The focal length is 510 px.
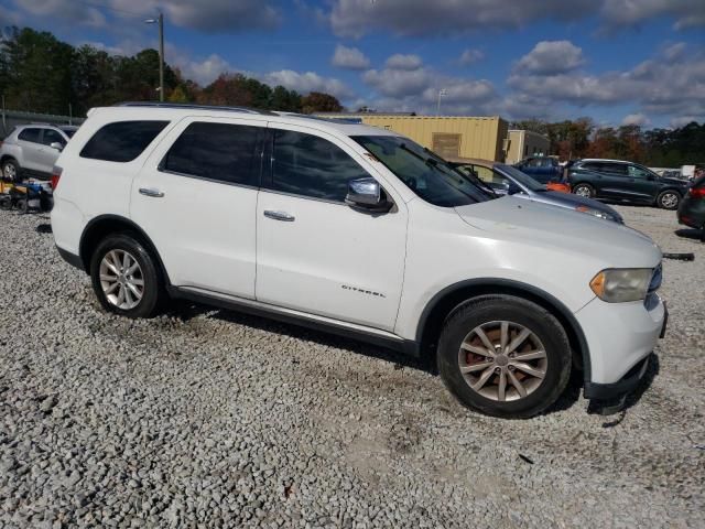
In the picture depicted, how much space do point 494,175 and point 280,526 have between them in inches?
304

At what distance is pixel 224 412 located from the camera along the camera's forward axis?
3.24 m

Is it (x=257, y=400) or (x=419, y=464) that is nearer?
(x=419, y=464)

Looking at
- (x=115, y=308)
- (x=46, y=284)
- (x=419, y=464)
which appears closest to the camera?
(x=419, y=464)

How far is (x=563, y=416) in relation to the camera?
3.42m

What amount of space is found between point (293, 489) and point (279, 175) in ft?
7.08

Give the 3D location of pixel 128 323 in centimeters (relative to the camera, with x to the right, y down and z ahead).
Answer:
(-197, 52, 452)

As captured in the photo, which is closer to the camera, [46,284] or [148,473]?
[148,473]

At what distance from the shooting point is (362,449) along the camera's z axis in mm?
2973

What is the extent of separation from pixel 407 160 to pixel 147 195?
2.11 meters

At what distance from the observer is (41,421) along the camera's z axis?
2996mm

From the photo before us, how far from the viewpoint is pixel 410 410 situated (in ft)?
11.2

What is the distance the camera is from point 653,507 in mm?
2594

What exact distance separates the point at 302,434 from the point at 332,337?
148 cm

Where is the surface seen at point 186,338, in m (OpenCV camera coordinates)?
(-1.39, 0.62, 4.32)

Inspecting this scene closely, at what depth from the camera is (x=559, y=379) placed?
10.3ft

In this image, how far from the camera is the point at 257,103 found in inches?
2854

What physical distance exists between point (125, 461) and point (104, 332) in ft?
6.34

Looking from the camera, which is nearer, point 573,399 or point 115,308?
point 573,399

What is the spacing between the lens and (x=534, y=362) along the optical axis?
3.19 meters

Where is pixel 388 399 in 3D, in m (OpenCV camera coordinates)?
(0.25, 0.93, 3.55)

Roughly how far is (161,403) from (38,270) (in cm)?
382

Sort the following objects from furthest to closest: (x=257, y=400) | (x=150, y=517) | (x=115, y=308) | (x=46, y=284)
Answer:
(x=46, y=284), (x=115, y=308), (x=257, y=400), (x=150, y=517)
